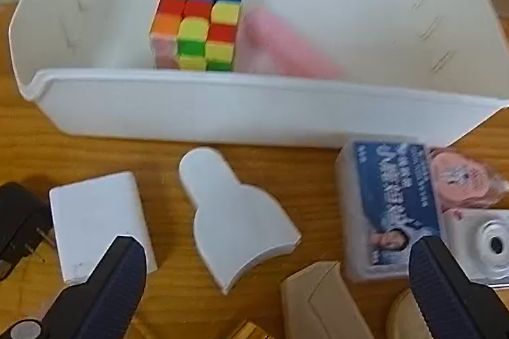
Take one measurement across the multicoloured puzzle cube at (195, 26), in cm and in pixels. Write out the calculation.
True span ≈ 5.4 cm
Edges: (152, 21), (236, 31)
Span in the image = √((236 − 152)² + (31 − 21)²) = 85 px
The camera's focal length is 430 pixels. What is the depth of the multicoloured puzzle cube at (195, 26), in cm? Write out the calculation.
Depth = focal length × true span ÷ span in the image = 430 × 5.4 ÷ 85 = 27.3 cm
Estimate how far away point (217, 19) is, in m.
0.268
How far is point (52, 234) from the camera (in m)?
0.239
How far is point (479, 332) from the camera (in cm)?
7.2
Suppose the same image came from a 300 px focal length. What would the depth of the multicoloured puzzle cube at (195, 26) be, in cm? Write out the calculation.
Depth = focal length × true span ÷ span in the image = 300 × 5.4 ÷ 85 = 19.1 cm
